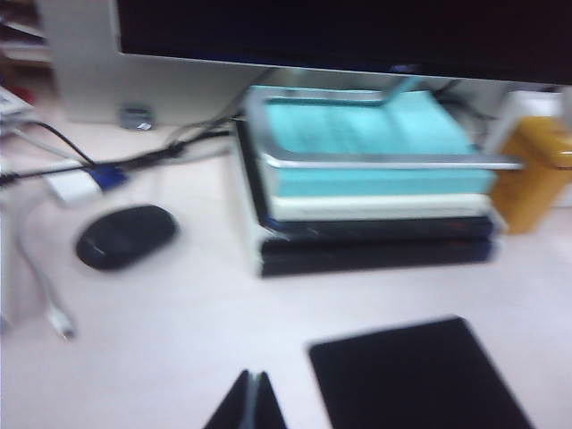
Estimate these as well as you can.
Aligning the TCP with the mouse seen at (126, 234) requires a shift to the left.
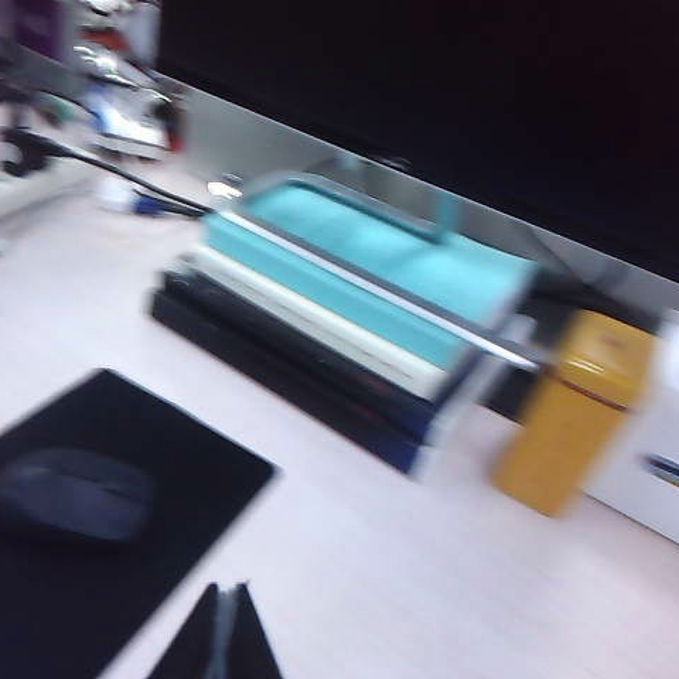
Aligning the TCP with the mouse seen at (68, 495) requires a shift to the left.
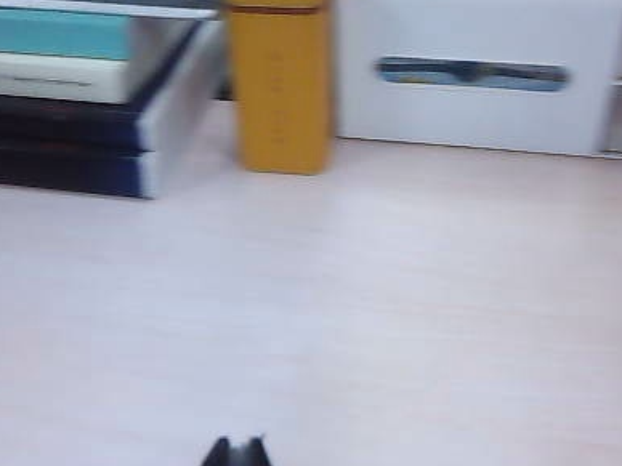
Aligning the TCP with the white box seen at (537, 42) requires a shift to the right.
